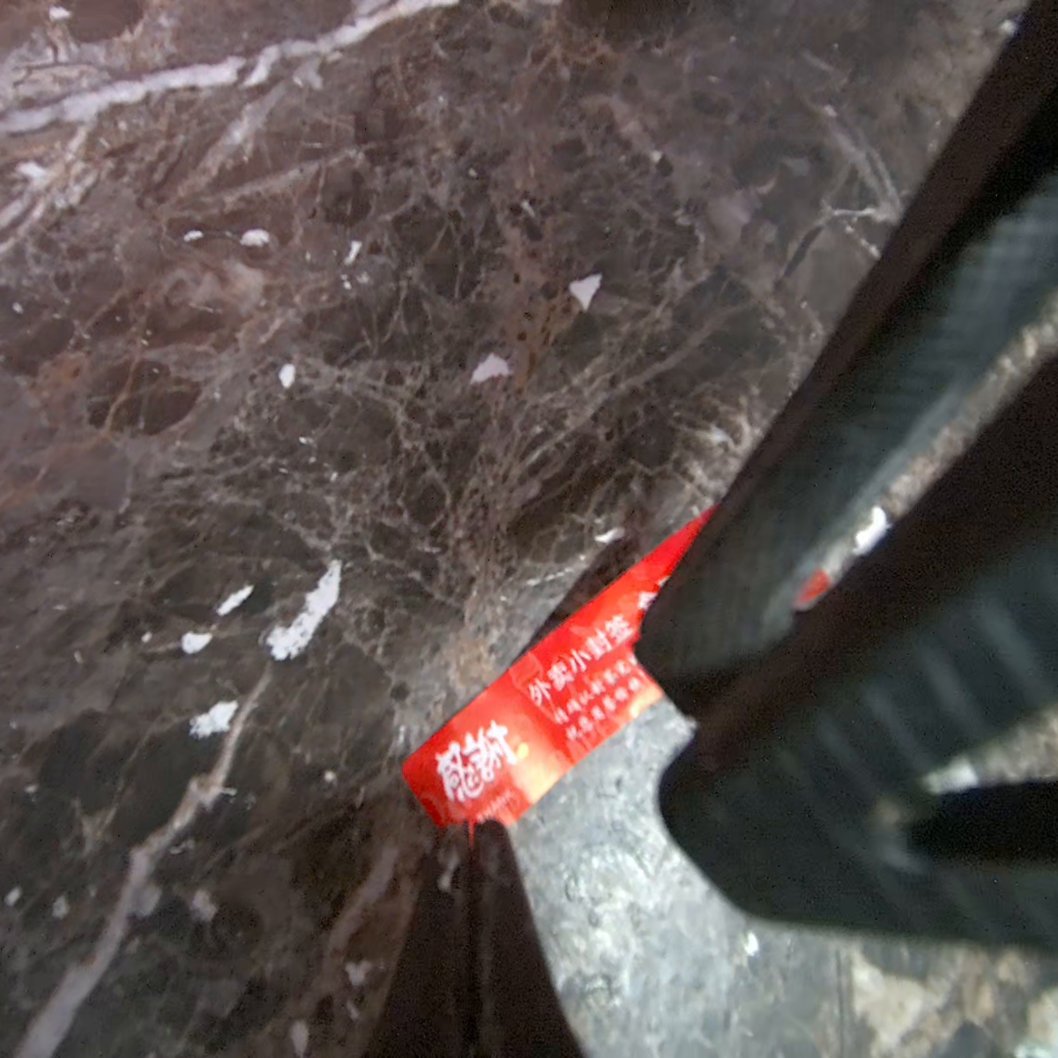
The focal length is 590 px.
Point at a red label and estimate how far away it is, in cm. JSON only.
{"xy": [537, 715], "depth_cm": 10.9}
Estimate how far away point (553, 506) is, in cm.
11.8
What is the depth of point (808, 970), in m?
0.106
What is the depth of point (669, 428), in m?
0.124
